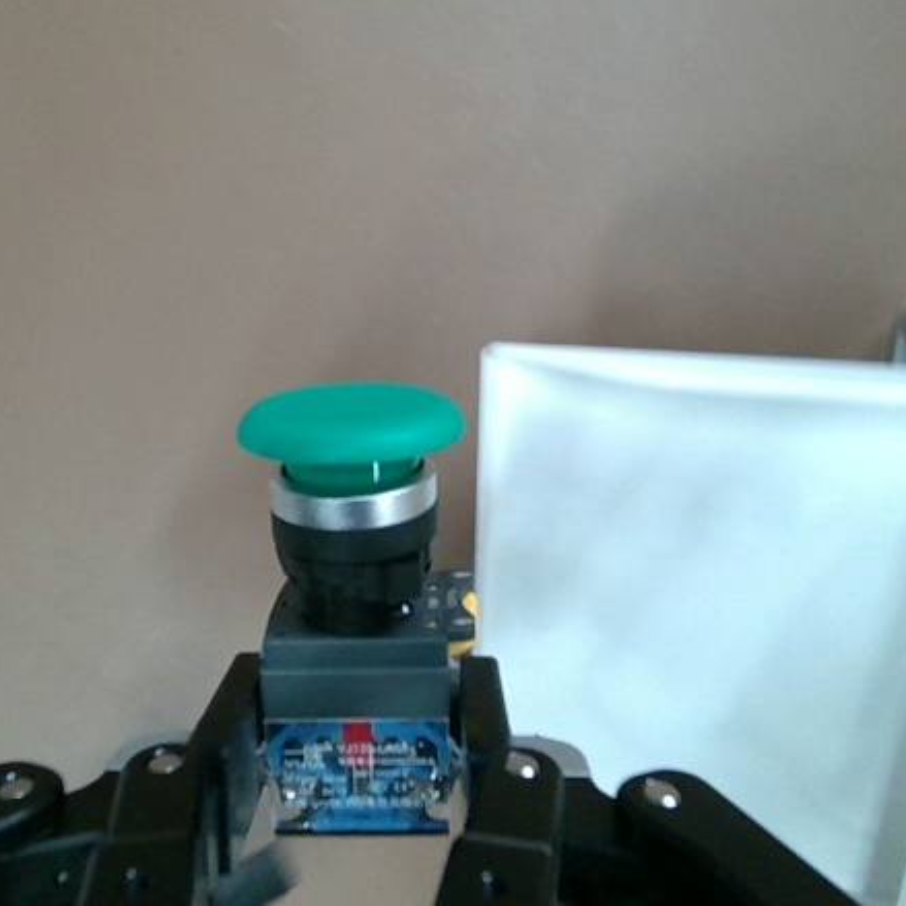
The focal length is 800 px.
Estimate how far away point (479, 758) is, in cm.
12.1
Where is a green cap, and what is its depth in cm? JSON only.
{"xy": [345, 440], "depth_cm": 13.2}
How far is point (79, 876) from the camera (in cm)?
10.4
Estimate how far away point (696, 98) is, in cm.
37.1
